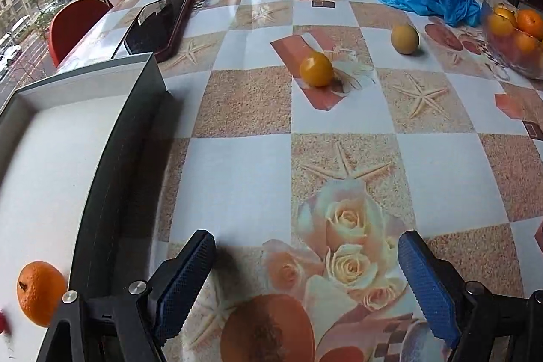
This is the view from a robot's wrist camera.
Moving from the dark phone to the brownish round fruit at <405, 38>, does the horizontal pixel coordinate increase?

Yes

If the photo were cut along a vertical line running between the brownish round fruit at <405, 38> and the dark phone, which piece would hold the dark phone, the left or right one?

Left

